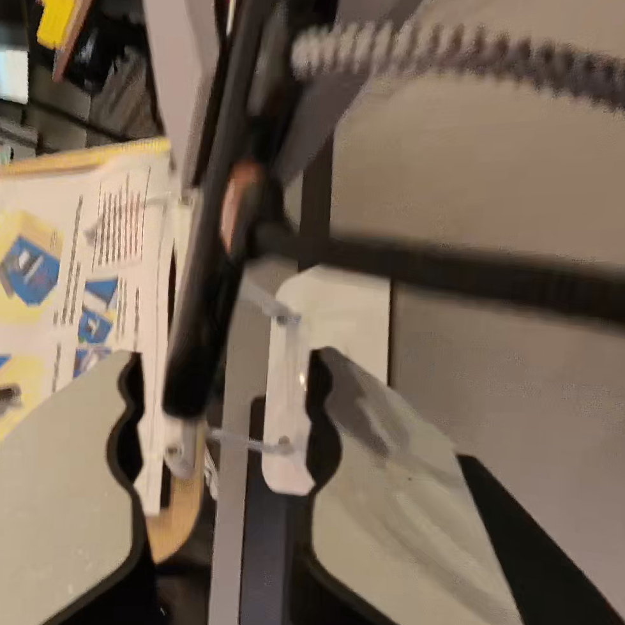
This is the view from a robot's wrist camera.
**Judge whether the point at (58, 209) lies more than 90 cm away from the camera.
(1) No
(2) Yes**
(1)

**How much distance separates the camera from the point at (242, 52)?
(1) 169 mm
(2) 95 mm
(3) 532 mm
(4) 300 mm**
(2)

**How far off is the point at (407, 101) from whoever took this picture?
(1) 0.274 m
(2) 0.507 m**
(2)

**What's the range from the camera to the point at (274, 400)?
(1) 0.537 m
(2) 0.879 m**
(1)

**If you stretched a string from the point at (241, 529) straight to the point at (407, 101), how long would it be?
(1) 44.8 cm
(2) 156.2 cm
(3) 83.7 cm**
(1)

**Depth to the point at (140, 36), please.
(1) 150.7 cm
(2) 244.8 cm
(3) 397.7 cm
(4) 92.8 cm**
(2)

